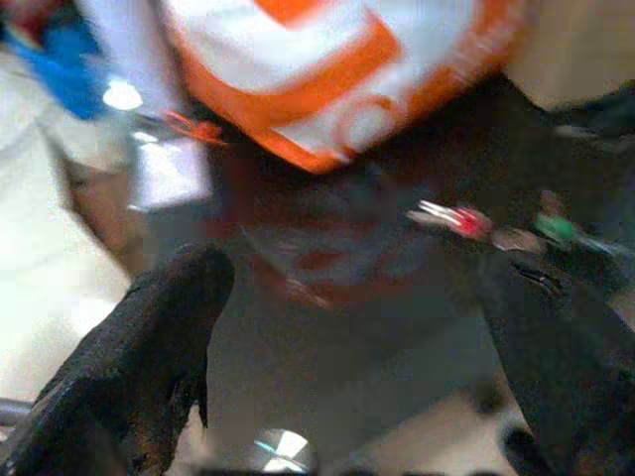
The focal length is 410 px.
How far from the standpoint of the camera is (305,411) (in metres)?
0.24

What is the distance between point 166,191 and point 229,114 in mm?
87

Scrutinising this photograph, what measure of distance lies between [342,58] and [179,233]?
0.600ft

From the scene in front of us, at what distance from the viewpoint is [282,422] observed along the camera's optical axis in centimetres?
23.6

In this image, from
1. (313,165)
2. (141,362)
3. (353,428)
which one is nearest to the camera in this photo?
(141,362)

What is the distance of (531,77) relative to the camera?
0.37 metres

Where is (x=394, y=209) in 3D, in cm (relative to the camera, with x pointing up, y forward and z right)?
(2.4, 31.8, 5.7)

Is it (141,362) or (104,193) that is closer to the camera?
(141,362)

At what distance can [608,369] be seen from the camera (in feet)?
0.20

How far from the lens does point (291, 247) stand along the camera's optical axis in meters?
0.30

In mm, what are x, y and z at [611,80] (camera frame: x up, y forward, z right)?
(146, 366, 265)

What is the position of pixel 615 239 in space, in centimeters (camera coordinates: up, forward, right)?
(0.0, 28.7, 21.1)

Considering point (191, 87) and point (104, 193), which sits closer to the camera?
point (191, 87)

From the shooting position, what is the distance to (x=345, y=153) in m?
0.34

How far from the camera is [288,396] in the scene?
0.803 ft

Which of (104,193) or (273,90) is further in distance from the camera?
(104,193)

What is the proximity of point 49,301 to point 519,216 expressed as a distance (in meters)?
1.00

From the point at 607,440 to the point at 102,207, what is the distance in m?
0.87

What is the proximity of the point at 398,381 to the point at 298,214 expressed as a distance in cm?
14.7

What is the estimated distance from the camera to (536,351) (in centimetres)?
7.6

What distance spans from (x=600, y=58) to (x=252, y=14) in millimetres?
299

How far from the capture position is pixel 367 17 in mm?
265

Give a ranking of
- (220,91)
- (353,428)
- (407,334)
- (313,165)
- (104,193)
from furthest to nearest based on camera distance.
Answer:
(104,193), (313,165), (220,91), (407,334), (353,428)
